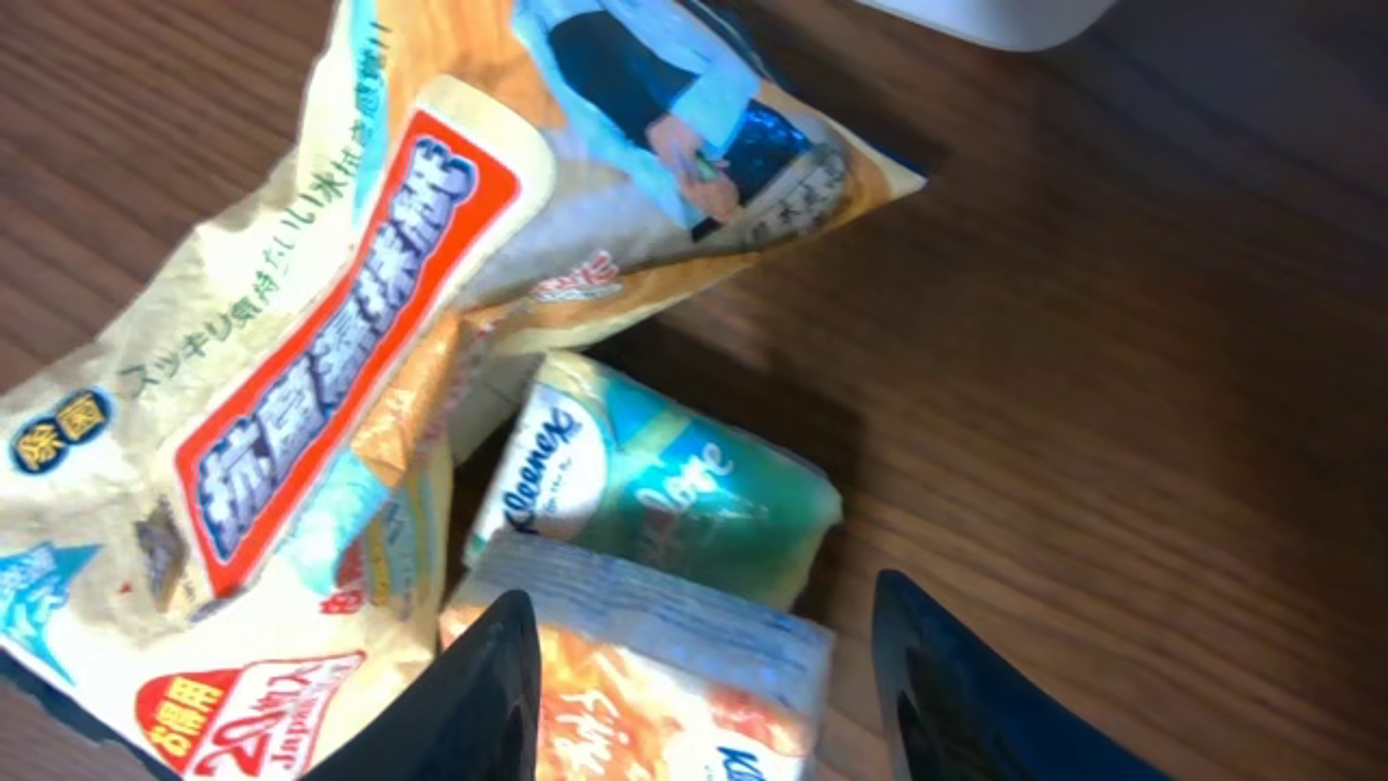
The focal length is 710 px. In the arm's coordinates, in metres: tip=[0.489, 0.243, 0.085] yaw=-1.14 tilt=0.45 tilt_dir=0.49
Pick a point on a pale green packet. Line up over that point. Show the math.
Pale green packet: at (638, 480)
Going straight down, the gripper lands at: (695, 554)
Gap right in the picture ≈ -0.012 m
Gap up in the picture ≈ 0.017 m
Picture right, in the arm's axes = (cos(yaw), sin(yaw)) = (cos(-1.14), sin(-1.14)) = (0.418, -0.909)
Picture up, in the arm's axes = (-sin(yaw), cos(yaw)) = (0.909, 0.418)
Move = gap right × picture right + gap up × picture up = -0.012 × (0.418, -0.909) + 0.017 × (0.909, 0.418) = (0.010, 0.018) m
Target = tip + move = (0.489, 0.243) + (0.010, 0.018) = (0.499, 0.261) m
Length of the move = √(0.010² + 0.018²) = 0.021 m
Already lined up (within 0.02 m)? 0.021 ≥ 0.02, so no
